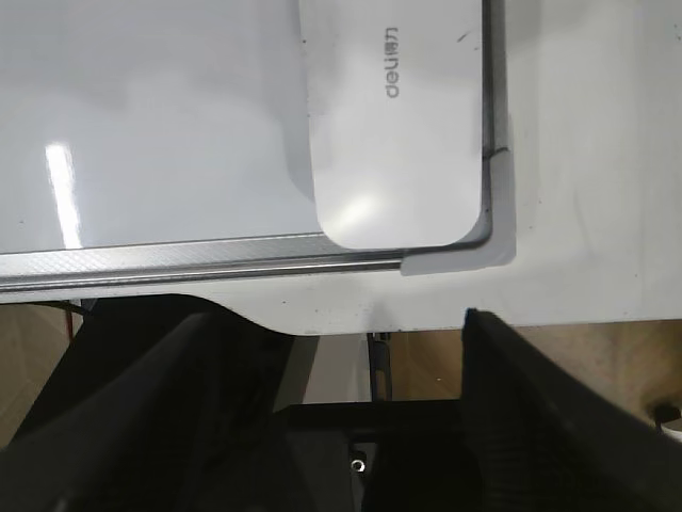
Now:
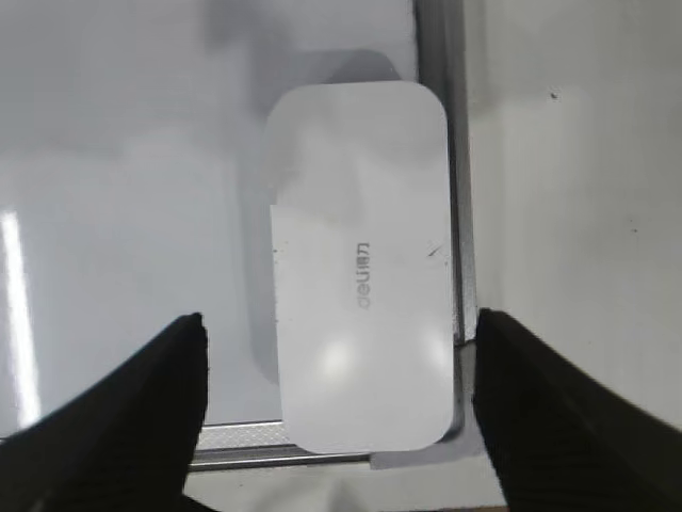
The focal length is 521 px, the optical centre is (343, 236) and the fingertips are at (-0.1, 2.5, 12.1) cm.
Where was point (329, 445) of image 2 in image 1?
[362, 239]
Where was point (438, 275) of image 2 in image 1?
[468, 61]
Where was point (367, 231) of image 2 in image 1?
[396, 14]
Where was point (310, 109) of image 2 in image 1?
out of view
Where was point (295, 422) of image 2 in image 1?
[331, 215]
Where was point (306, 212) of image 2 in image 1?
out of view
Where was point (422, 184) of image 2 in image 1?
out of view
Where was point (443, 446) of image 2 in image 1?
[471, 253]
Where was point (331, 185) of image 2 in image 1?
out of view
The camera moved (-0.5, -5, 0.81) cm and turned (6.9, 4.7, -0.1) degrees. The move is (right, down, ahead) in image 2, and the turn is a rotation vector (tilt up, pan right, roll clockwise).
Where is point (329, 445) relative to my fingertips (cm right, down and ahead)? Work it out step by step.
Same point in image 1: (362, 239)
Lens distortion: small
Corrected for the turn = (362, 239) rotated by (-6.9, -4.7, 0.1) degrees = (319, 302)
Shift in y = 302 - 445 = -143 px
Pixels from centre = 302 - 236 = 66 px
Depth = (focal length * move down - pixels from centre * move ahead) / shift = (521 * (-5) - 66 * 0.81) / (-143) = (-2605 - 53.46) / (-143) = -2658.46 / (-143) = 18.6 cm
Right of the camera = (x - centre x) * depth / focal length = (329 - 343) * 18.6 / 521 = -0.5 cm
Down from the camera = (y - centre y) * depth / focal length = (445 - 236) * 18.6 / 521 = 7.5 cm
From the fingertips = (right, down, depth) - fingertips = (-0.5, 7.5, 18.6) - (-0.1, 2.5, 12.1) = (-0.4, 5.0, 6.5) cm
Between the fingers? no
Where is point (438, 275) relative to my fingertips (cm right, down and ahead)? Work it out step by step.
Same point in image 1: (468, 61)
Lens distortion: small
Corrected for the turn = (468, 61) rotated by (-6.9, -4.7, 0.1) degrees = (421, 131)
Shift in y = 131 - 275 = -144 px
Pixels from centre = 131 - 236 = -105 px
Depth = (focal length * move down - pixels from centre * move ahead) / shift = (521 * (-5) - (-105) * 0.81) / (-144) = (-2605 - (-85.05)) / (-144) = -2519.95 / (-144) = 17.5 cm
Right of the camera = (x - centre x) * depth / focal length = (438 - 343) * 17.5 / 521 = 3.2 cm
Down from the camera = (y - centre y) * depth / focal length = (275 - 236) * 17.5 / 521 = 1.3 cm
From the fingertips = (right, down, depth) - fingertips = (3.2, 1.3, 17.5) - (-0.1, 2.5, 12.1) = (3.3, -1.2, 5.4) cm
Between the fingers? no
